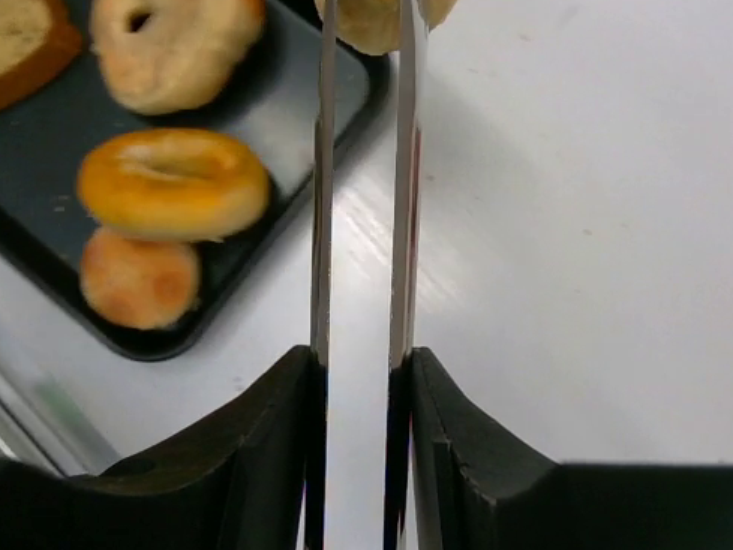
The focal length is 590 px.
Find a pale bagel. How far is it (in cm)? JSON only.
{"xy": [171, 185], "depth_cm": 29.2}
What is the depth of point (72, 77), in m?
0.36
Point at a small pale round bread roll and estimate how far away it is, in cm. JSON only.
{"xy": [179, 11], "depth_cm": 31.3}
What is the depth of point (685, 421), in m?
0.33
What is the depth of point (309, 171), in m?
0.35
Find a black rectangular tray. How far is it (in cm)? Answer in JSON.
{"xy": [2, 170], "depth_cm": 36.3}
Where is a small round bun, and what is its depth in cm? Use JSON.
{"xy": [141, 285], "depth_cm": 31.7}
